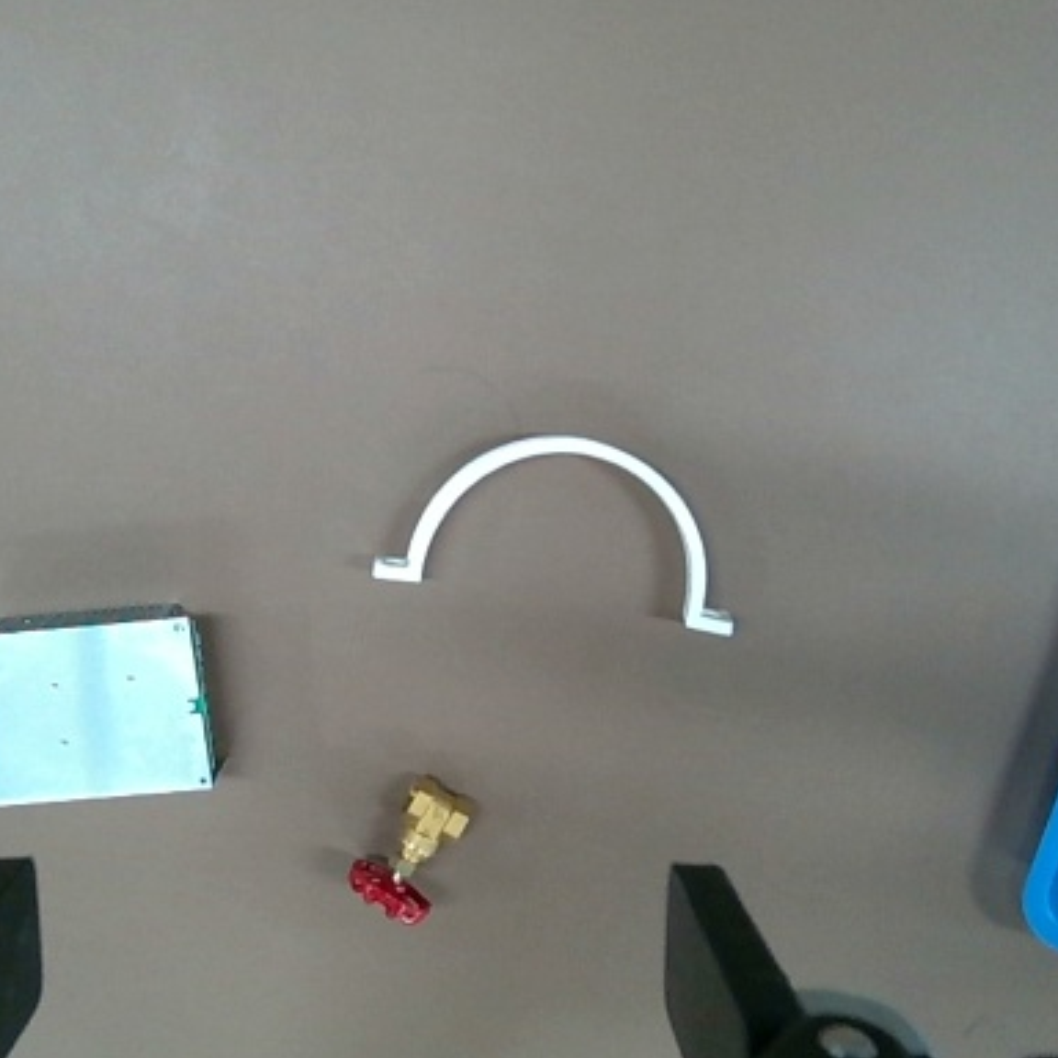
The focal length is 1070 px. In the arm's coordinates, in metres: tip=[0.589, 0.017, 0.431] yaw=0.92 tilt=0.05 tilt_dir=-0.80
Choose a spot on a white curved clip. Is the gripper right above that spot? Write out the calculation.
White curved clip: pixel (706, 618)
Spot straight below the gripper: (407, 521)
Error right in the picture ~ 0.162 m
Error up in the picture ~ -0.053 m
Picture right, in the arm's axes = (cos(yaw), sin(yaw)) = (cos(0.92), sin(0.92)) = (0.606, 0.796)
Picture up, in the arm's axes = (-sin(yaw), cos(yaw)) = (-0.796, 0.606)
Move = error right * picture right + error up * picture up = 0.162 * (0.606, 0.796) + (-0.053) * (-0.796, 0.606) = (0.140, 0.097) m
Goal = tip + move = (0.589, 0.017) + (0.140, 0.097) = (0.729, 0.114) m
Length of the move = sqrt(0.140**2 + 0.097**2) = 0.170 m
Lined up (within 0.02 m)? 0.170 >= 0.02, so no
